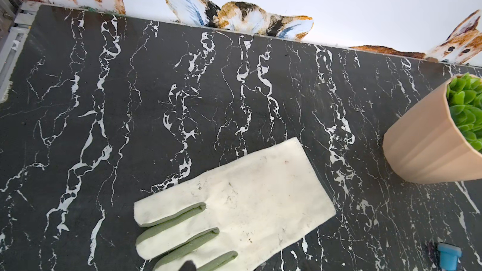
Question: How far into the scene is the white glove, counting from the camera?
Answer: 271 mm.

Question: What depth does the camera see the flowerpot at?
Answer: 279 mm.

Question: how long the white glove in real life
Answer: 223 mm.

